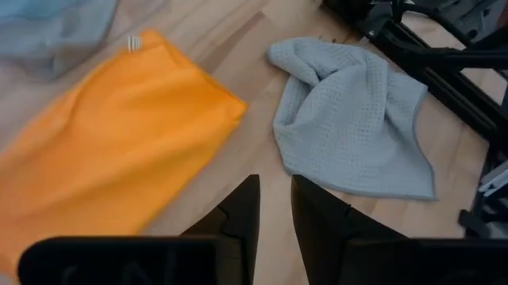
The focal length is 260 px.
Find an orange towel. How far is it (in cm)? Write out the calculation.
Position in the image: (105, 157)
Edge pixels: (46, 109), (152, 217)
Apparent span = sqrt((152 - 46)^2 + (217 - 109)^2) = 151 px
Physical span: about 16.5 cm
Distance = focal length * physical span / apparent span = 260 * 16.5 / 151 = 28.4 cm
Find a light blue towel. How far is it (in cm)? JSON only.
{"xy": [344, 121], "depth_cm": 38.4}
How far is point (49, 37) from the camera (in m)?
0.29
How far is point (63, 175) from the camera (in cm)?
26.0
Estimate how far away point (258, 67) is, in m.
0.39
